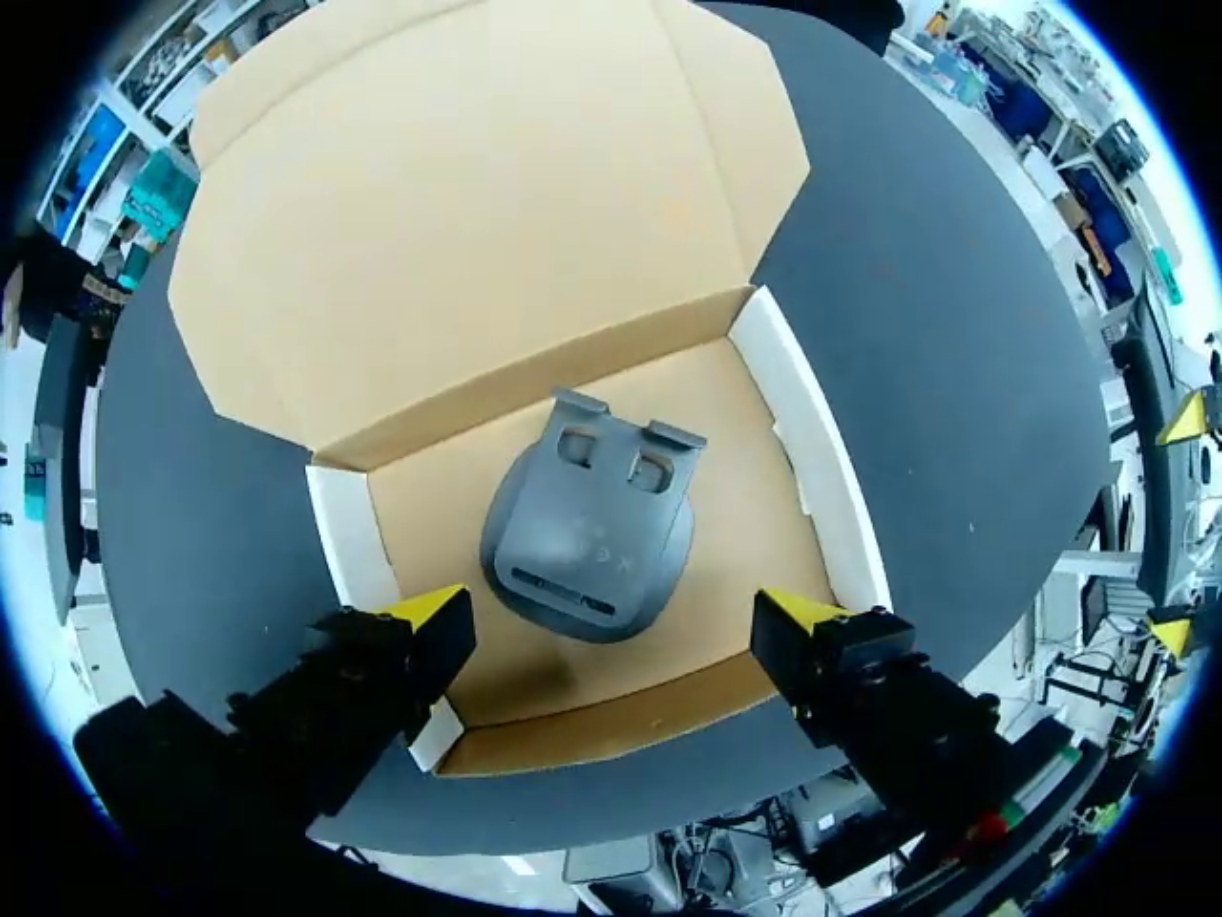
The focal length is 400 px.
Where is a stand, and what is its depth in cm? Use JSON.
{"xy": [589, 537], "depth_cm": 14.3}
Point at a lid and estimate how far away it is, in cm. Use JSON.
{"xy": [480, 191], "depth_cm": 10.3}
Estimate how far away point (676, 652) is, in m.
0.154
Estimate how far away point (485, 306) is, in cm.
12.2
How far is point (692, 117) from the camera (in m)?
0.101
